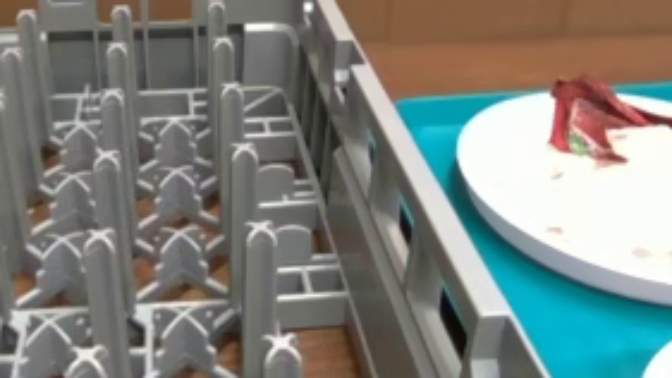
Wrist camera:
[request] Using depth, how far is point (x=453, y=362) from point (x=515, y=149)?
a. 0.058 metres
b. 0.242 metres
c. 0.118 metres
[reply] b.
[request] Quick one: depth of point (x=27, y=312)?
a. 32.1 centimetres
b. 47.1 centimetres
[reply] a.
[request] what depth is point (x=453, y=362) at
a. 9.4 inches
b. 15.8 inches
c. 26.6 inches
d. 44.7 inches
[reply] a.
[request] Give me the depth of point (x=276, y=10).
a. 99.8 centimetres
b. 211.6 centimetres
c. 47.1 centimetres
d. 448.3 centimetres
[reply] c.
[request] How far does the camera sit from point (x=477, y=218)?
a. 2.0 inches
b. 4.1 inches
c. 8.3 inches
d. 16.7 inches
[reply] d.
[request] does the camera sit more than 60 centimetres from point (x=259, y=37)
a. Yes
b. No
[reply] b.
